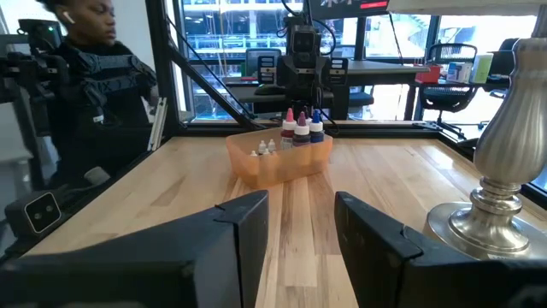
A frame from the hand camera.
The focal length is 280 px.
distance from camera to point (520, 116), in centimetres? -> 26.5 cm
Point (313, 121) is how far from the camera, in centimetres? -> 53.0 cm
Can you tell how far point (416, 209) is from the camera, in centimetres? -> 42.6 cm
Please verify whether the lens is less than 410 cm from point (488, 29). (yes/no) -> yes
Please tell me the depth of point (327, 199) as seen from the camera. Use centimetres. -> 45.4 cm
